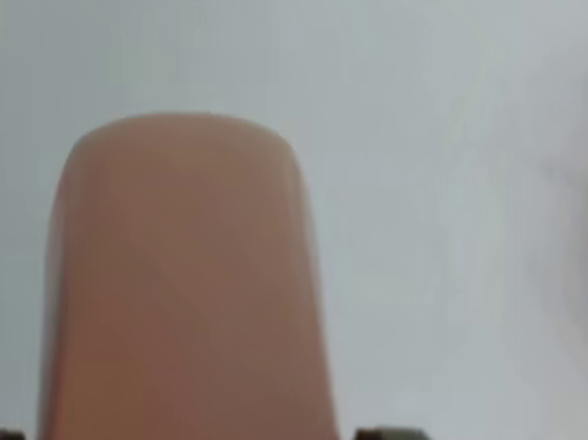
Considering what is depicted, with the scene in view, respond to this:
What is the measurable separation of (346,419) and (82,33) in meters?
0.094

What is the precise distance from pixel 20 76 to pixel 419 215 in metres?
0.080

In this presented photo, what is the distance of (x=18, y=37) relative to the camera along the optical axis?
241mm

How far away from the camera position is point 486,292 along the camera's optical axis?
258mm

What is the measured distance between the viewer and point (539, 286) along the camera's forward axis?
0.843ft

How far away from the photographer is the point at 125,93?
245 mm

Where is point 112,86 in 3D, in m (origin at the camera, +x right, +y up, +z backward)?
(-0.034, 0.025, -0.245)

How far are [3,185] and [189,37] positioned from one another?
1.90 inches

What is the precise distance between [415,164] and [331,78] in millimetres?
23

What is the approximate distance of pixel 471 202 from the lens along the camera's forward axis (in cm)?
25.1

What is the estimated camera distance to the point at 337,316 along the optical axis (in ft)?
0.855

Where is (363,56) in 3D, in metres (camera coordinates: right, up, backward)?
(0.013, 0.030, -0.241)

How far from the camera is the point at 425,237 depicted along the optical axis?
254 millimetres

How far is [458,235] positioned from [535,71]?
0.112 feet

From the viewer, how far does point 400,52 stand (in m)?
0.241

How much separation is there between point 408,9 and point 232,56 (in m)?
0.033

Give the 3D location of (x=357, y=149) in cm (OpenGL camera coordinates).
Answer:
(1.2, 1.3, -24.8)

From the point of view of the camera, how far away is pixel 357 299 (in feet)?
0.851
